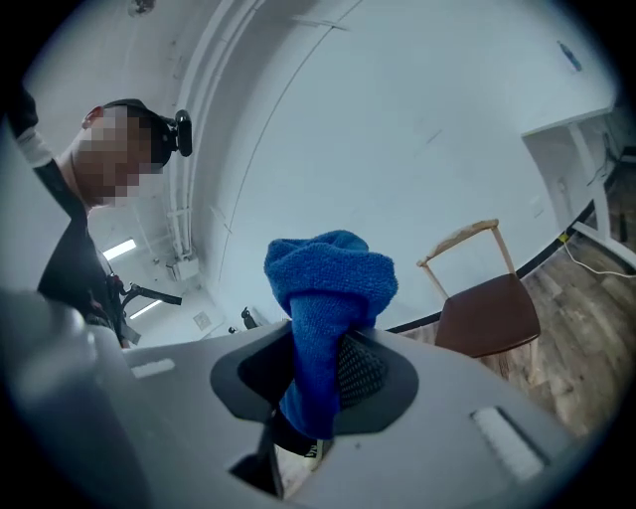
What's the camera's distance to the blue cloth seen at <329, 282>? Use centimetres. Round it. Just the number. 8
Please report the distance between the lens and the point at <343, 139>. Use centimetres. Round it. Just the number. 83
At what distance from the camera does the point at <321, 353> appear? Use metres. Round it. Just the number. 0.08
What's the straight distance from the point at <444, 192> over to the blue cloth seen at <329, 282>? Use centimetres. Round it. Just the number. 99
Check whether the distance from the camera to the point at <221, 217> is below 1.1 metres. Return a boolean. False
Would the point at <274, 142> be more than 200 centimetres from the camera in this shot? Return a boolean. False
